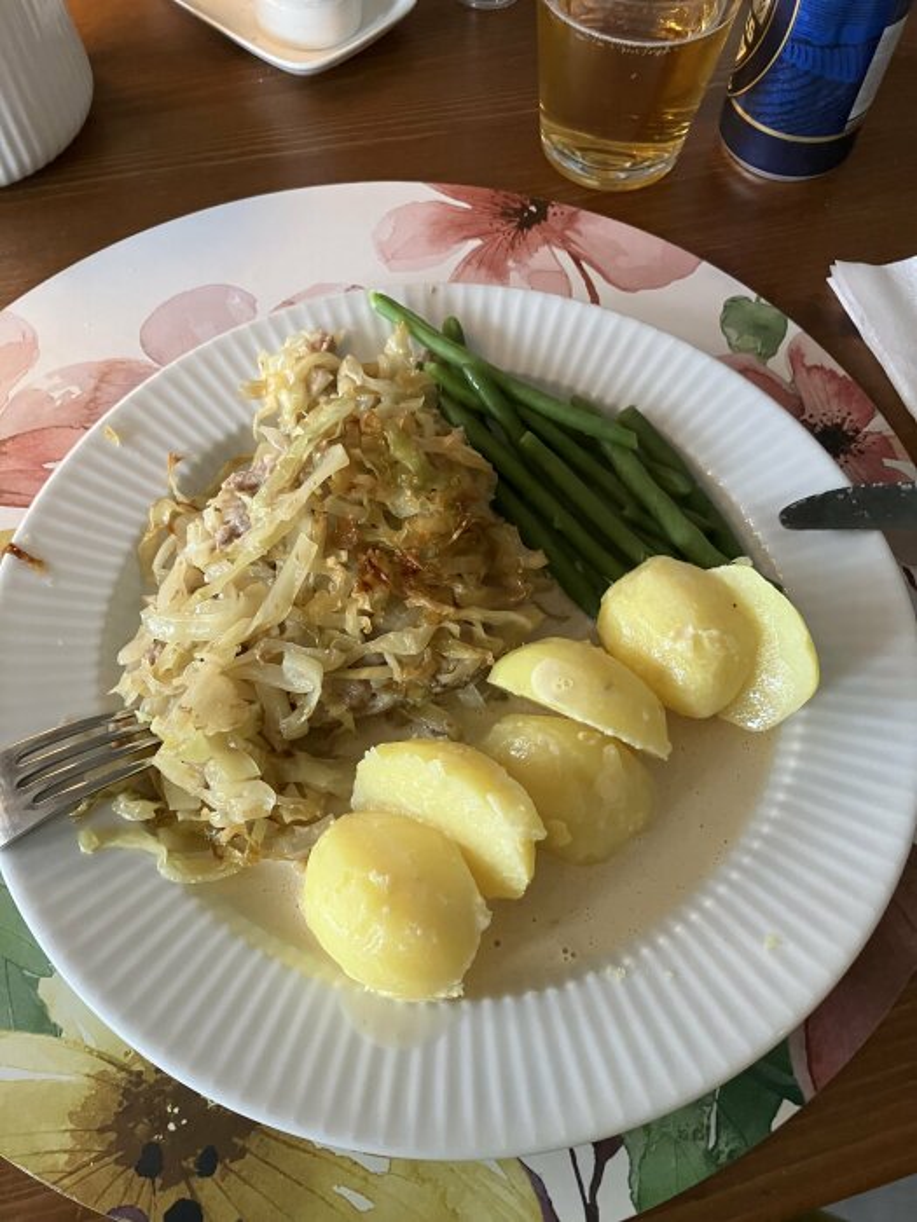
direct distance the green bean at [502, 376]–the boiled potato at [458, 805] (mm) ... 158
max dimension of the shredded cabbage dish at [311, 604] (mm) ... 167
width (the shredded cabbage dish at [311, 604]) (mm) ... 111
